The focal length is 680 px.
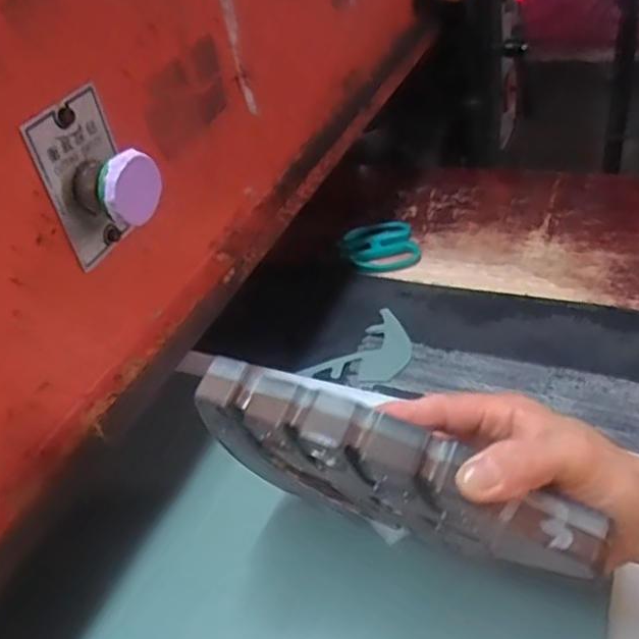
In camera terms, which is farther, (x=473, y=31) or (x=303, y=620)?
(x=473, y=31)

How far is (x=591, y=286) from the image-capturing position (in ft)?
2.04

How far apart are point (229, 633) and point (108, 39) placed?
33.5 cm

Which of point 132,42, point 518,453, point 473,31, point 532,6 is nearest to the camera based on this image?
point 518,453

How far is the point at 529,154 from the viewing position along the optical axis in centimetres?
154.5

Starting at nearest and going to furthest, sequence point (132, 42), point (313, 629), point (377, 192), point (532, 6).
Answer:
point (313, 629) → point (132, 42) → point (377, 192) → point (532, 6)

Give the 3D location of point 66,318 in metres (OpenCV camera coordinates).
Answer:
(-0.144, -0.001, 0.386)

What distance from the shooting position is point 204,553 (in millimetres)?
392

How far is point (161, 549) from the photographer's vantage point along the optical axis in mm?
401

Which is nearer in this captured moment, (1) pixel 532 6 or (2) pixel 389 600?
(2) pixel 389 600

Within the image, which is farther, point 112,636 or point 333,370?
point 333,370

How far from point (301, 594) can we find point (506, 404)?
15.5 cm

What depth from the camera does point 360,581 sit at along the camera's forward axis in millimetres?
366

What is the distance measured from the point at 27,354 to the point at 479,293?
41.5 centimetres

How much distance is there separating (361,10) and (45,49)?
0.45 metres

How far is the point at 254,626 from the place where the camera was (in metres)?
0.36

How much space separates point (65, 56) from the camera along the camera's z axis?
1.176 feet

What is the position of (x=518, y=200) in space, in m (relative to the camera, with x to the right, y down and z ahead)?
(0.222, -0.133, 0.754)

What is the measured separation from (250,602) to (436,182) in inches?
23.06

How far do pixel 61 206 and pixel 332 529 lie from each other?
23.5cm

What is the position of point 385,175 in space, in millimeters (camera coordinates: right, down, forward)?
(85, -185, 870)

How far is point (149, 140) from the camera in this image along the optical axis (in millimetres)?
428

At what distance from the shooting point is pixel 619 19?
1372 mm
